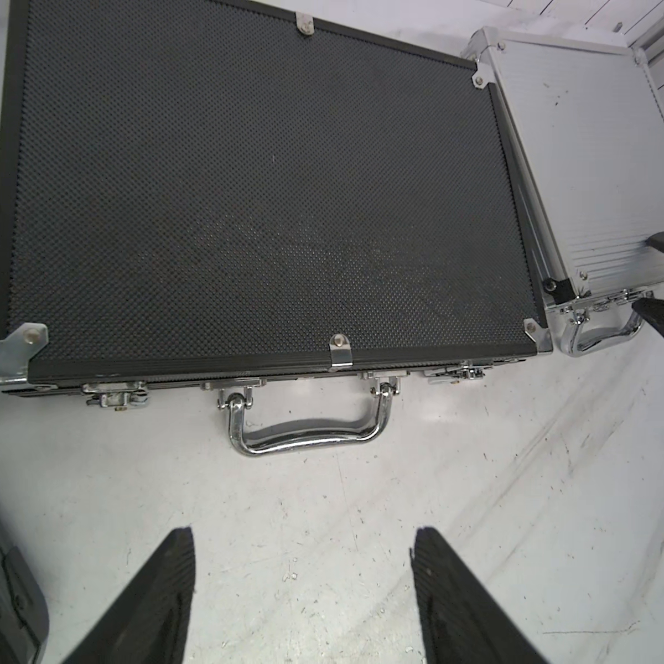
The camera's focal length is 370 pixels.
(1) Need to align with the shut black case located at (263,190): what's my horizontal and vertical correction, in mm? Digits only. Positive means right and up.
Solution: [-11, 63]
(2) What's the depth of the shut black case located at (263,190) in this frame, in mm? Digits only.
Solution: 190
